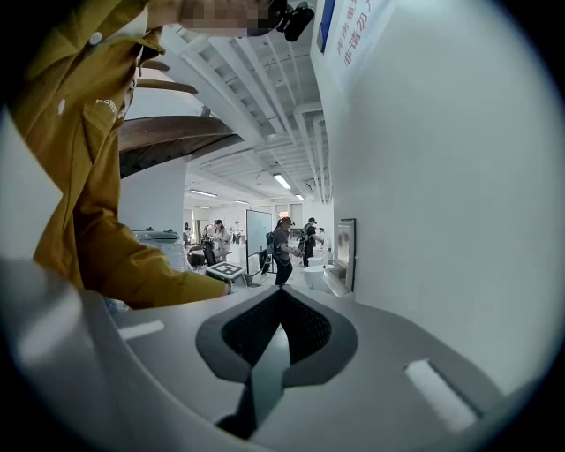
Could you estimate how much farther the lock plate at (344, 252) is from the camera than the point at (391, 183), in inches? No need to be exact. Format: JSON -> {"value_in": 5}
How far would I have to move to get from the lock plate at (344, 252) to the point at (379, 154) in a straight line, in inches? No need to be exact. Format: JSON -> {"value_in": 8}
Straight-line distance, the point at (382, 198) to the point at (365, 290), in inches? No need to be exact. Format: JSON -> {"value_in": 6}
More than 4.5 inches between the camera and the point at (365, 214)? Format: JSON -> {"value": true}
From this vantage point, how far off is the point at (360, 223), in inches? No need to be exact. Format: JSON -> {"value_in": 10}
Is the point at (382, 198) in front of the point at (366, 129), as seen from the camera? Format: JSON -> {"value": true}
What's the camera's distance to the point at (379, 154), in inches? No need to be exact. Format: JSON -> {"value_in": 7}
